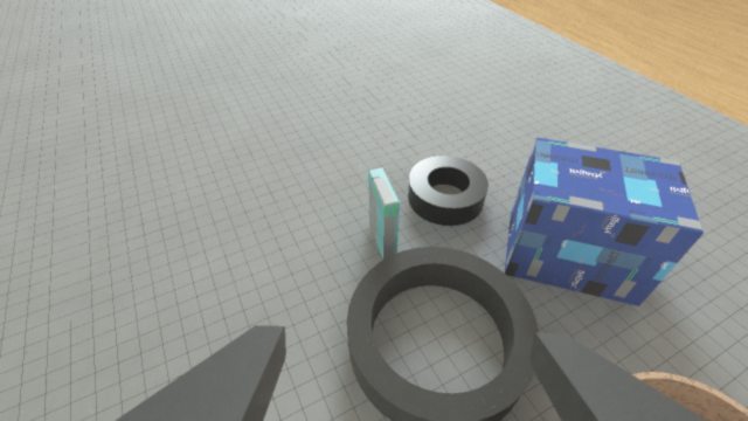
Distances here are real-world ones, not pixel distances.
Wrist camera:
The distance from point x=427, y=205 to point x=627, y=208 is 12 centimetres.
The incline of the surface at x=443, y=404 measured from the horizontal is 0°.
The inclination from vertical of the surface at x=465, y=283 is 0°.
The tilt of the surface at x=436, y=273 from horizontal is 90°.
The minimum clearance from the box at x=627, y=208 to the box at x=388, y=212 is 7 centimetres.
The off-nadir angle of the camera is 44°.
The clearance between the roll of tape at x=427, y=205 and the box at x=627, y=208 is 2 centimetres.
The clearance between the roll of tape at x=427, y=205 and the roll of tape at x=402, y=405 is 4 centimetres.
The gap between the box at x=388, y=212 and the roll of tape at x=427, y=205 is 3 centimetres.
